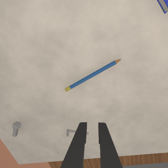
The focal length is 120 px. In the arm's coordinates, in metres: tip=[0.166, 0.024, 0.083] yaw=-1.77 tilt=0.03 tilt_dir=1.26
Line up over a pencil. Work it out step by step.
Pencil: pixel (92, 74)
Where the gripper would land: (95, 82)
Gap right in the picture: about -0.005 m
Gap up in the picture: about 0.017 m
Picture right, in the arm's axes = (cos(yaw), sin(yaw)) = (cos(-1.77), sin(-1.77)) = (-0.198, -0.980)
Picture up, in the arm's axes = (-sin(yaw), cos(yaw)) = (0.980, -0.198)
Move = gap right * picture right + gap up * picture up = -0.005 * (-0.198, -0.980) + 0.017 * (0.980, -0.198) = (0.018, 0.002) m
Goal = tip + move = (0.166, 0.024) + (0.018, 0.002) = (0.184, 0.026) m
Length of the move = sqrt(0.018^2 + 0.002^2) = 0.018 m
Lined up before moving (within 0.02 m)? 0.018 < 0.02, so yes
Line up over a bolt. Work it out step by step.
Bolt: pixel (16, 128)
Where the gripper would land: (95, 82)
Gap right in the picture: about -0.176 m
Gap up in the picture: about -0.112 m
Picture right, in the arm's axes = (cos(yaw), sin(yaw)) = (cos(-1.77), sin(-1.77)) = (-0.198, -0.980)
Picture up, in the arm's axes = (-sin(yaw), cos(yaw)) = (0.980, -0.198)
Move = gap right * picture right + gap up * picture up = -0.176 * (-0.198, -0.980) + (-0.112) * (0.980, -0.198) = (-0.075, 0.195) m
Goal = tip + move = (0.166, 0.024) + (-0.075, 0.195) = (0.091, 0.219) m
Length of the move = sqrt((-0.075)^2 + 0.195^2) = 0.209 m
Lined up before moving (within 0.02 m)? 0.209 >= 0.02, so no
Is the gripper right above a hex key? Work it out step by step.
Hex key: pixel (71, 131)
Where the gripper would land: (95, 82)
Gap right in the picture: about -0.052 m
Gap up in the picture: about -0.128 m
Picture right, in the arm's axes = (cos(yaw), sin(yaw)) = (cos(-1.77), sin(-1.77)) = (-0.198, -0.980)
Picture up, in the arm's axes = (-sin(yaw), cos(yaw)) = (0.980, -0.198)
Move = gap right * picture right + gap up * picture up = -0.052 * (-0.198, -0.980) + (-0.128) * (0.980, -0.198) = (-0.115, 0.076) m
Goal = tip + move = (0.166, 0.024) + (-0.115, 0.076) = (0.051, 0.100) m
Length of the move = sqrt((-0.115)^2 + 0.076^2) = 0.138 m
Lined up (within 0.02 m)? 0.138 >= 0.02, so no
